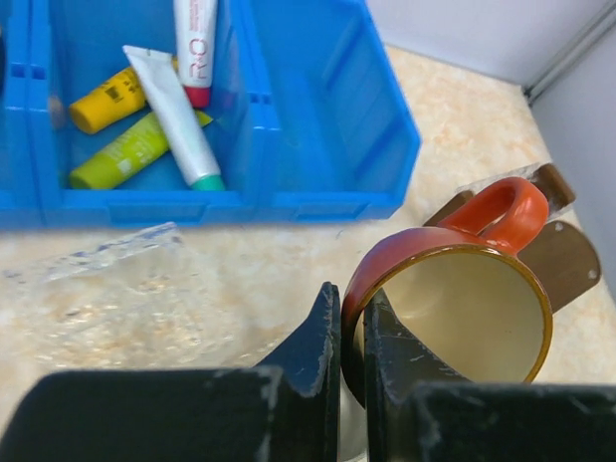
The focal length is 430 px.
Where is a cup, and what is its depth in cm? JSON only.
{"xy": [467, 296], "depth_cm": 14.9}
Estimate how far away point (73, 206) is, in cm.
29.9
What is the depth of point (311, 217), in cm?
41.9
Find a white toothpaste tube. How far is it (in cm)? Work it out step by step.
Location: (150, 60)
Endpoints: (160, 124), (191, 109)
Size in the image = √((191 - 160)² + (124 - 109)²) = 34 px
Real size ≈ 3.1 cm
Distance = focal length · real size / size in the image = 430 · 3.1 / 34 = 39.2 cm
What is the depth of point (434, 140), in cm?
60.5
